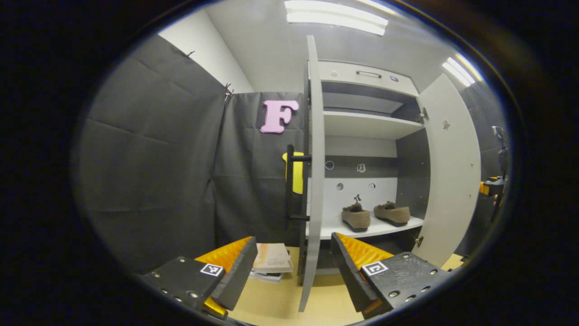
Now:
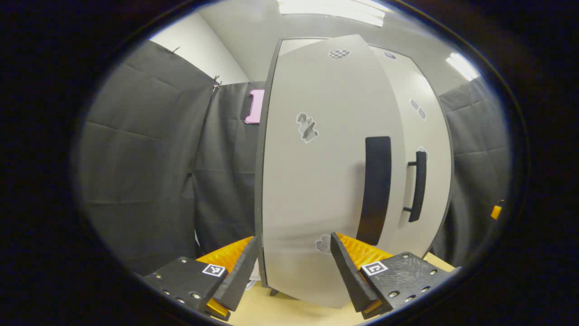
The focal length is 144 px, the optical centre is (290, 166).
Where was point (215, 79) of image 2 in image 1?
[227, 87]
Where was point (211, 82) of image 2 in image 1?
[224, 90]
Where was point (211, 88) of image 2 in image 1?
[223, 97]
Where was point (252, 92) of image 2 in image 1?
[266, 102]
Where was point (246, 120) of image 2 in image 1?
[261, 129]
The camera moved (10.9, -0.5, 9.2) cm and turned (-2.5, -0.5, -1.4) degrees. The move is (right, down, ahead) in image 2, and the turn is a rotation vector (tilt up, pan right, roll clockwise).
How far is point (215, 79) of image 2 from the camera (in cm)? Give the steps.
In image 1: (227, 87)
Lens distortion: too large to triangulate
Estimated depth ≈ 89.5 cm
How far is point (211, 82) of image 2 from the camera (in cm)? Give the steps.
In image 1: (224, 90)
Lens distortion: too large to triangulate
Estimated depth ≈ 87.1 cm
